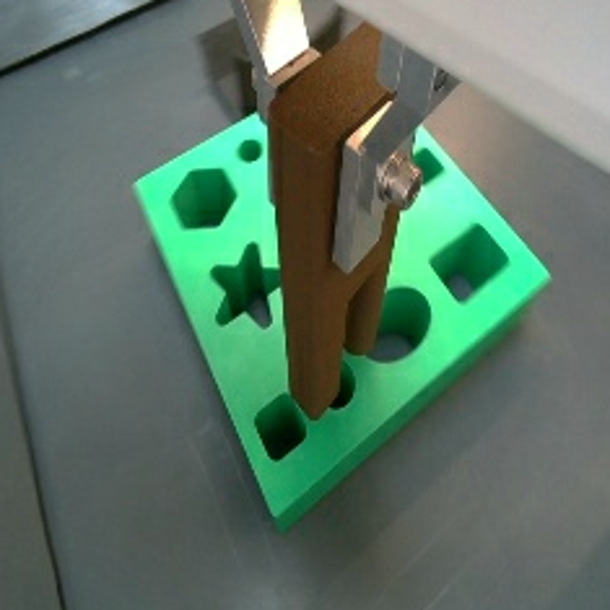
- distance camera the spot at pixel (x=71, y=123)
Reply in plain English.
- Maybe 43 centimetres.
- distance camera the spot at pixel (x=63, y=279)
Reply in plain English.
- Maybe 35 centimetres.
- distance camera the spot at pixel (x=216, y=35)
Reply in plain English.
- Maybe 43 centimetres.
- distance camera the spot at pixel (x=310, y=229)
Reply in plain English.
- Maybe 13 centimetres.
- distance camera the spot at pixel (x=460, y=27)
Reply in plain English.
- Maybe 7 centimetres.
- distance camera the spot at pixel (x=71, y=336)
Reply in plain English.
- Maybe 33 centimetres.
